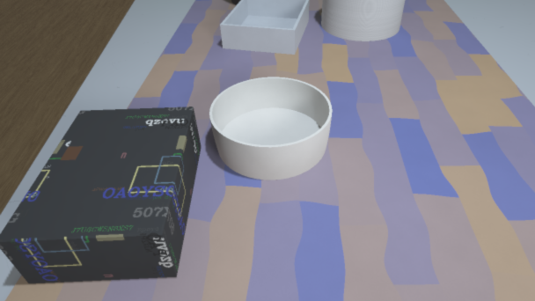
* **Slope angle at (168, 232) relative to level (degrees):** 90
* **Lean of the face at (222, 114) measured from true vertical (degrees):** 4
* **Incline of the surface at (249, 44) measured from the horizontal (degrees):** 90
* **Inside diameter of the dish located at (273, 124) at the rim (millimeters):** 80
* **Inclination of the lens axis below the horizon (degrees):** 41
